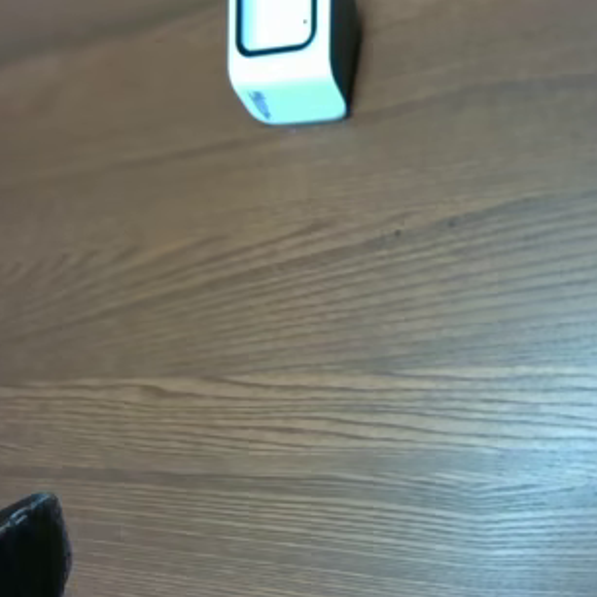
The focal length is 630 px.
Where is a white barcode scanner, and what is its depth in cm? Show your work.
Position in the image: (292, 47)
Edges: (230, 36), (358, 36)
Apparent size = 358 - 230 = 128 px
Actual size ~ 10.3 cm
Depth = focal length * actual size / apparent size = 630 * 10.3 / 128 = 50.7 cm
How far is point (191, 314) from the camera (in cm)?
51.6
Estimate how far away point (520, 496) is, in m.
0.382
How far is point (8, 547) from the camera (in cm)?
8.0
